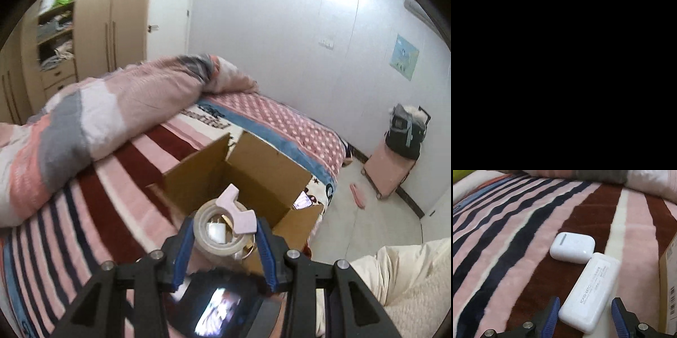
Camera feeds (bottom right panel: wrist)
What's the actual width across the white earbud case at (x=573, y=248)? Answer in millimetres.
About 52 mm across.
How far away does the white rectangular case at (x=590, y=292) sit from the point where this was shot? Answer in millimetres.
That's 119 mm.
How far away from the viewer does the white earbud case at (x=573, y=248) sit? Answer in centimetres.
Looks like 15 cm.
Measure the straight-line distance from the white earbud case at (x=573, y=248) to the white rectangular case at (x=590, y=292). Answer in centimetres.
About 6 cm, straight-line.
